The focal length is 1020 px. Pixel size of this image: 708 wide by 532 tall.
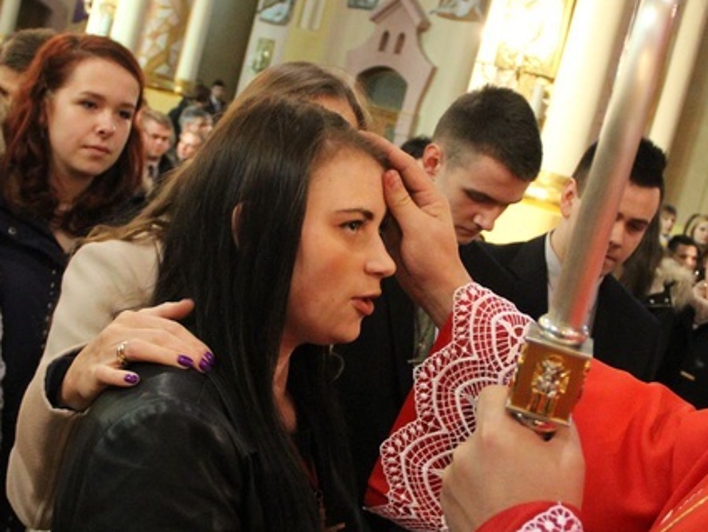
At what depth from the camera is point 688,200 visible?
39.1ft

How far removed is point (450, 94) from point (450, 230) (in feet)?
38.6

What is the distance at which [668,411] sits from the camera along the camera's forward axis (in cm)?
160

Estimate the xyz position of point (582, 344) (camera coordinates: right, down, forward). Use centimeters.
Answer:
(23, 8, 100)

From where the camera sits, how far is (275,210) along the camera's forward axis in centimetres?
158

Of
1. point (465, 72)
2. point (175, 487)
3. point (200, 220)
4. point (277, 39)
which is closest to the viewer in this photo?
point (175, 487)

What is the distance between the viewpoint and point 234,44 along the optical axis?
17.8 m

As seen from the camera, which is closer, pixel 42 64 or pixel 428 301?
pixel 428 301

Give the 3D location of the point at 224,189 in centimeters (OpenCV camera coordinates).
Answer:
(-20, -12, 161)

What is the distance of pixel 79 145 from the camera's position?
297cm

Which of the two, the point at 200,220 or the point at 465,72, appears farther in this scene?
the point at 465,72

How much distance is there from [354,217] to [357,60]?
13523 millimetres

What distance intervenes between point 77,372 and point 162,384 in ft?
0.61

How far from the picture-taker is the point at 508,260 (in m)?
3.29

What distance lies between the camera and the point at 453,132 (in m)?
3.18

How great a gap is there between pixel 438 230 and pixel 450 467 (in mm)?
654

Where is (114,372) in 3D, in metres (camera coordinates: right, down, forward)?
(-0.33, 0.15, 1.41)

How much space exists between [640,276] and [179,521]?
4067mm

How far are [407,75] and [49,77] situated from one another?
11.3 m

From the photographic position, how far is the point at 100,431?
1.36 meters

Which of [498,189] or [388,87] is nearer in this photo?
[498,189]

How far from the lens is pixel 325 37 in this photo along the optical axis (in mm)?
15568

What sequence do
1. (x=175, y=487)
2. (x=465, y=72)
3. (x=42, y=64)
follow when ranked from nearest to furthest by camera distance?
(x=175, y=487) → (x=42, y=64) → (x=465, y=72)
